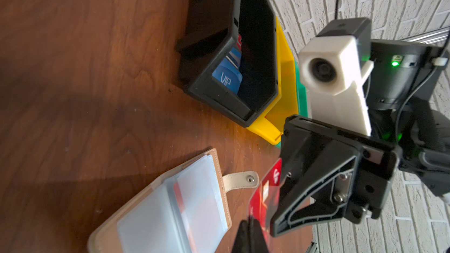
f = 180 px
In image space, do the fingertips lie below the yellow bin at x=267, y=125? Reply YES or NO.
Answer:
YES.
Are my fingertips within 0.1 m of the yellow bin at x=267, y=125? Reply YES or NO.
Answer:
NO.
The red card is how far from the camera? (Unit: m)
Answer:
0.113 m.
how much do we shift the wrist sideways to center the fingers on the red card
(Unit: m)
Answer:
Right by 0.007 m.
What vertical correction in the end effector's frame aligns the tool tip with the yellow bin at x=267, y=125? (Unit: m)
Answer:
Down by 0.056 m.
